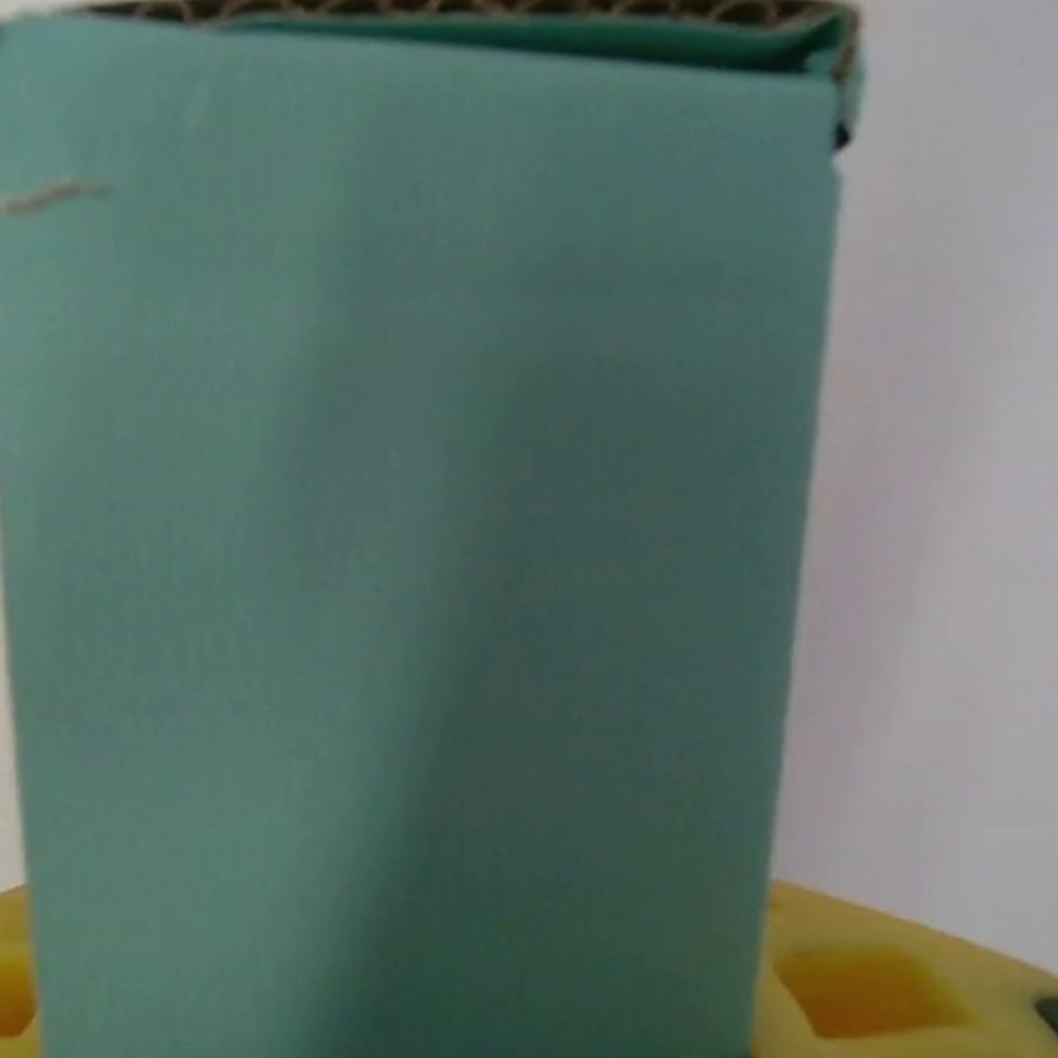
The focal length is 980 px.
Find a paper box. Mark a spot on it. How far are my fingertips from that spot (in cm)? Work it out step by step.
Where the fingertips would meet: at (407, 888), depth ≈ 9.4 cm
Paper box: at (407, 548), depth ≈ 5.2 cm
Forward = object depth − fingertip depth = 5.2 − 9.4 = -4.2 cm
Right of the fingertips ≈ 0.0 cm
Down from the fingertips ≈ -3.4 cm
Total distance = √(forward² + right² + down²) = √((-4.2)² + 0.0² + (-3.4)²) = 5.4 cm
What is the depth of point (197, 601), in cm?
5.2
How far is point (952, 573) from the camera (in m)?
0.185
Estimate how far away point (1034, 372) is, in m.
0.179
